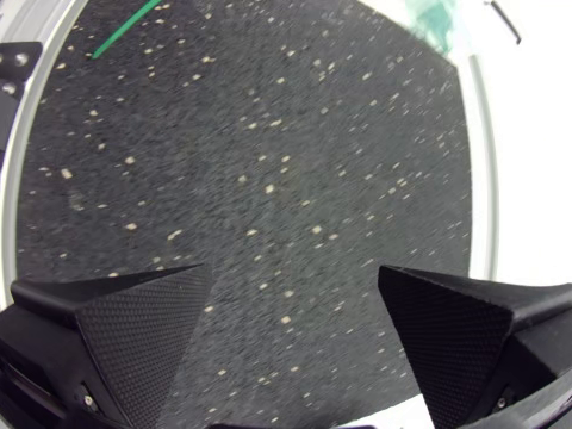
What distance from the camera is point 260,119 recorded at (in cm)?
23.6

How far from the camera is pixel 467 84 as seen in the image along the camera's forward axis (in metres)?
0.430

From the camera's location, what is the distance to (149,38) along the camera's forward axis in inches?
7.58

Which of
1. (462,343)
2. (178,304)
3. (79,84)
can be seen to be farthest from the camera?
(79,84)

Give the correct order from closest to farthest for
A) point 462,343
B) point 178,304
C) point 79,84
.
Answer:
point 462,343
point 178,304
point 79,84

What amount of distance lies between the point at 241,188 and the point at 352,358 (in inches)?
8.68

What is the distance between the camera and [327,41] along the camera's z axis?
0.271 metres

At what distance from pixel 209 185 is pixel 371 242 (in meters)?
0.177

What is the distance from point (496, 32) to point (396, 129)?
0.994 feet

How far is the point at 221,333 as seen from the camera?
8.58 inches

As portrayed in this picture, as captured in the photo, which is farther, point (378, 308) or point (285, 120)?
point (378, 308)

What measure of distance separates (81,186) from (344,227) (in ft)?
0.812

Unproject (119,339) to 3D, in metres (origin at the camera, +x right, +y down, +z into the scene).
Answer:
(-0.040, 0.030, 0.051)

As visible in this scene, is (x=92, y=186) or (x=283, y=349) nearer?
(x=92, y=186)

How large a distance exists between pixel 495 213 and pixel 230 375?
51.0 centimetres

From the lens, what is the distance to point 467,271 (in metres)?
0.365

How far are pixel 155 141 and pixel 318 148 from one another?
15.3cm

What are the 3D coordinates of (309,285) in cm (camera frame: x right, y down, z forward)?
(2.2, 6.8, 25.2)

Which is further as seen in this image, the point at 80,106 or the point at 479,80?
the point at 479,80

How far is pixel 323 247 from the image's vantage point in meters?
0.258

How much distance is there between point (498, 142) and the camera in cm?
40.9

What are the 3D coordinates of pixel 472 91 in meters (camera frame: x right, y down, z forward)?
(0.400, -0.262, 0.437)

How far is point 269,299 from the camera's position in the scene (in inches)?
9.29
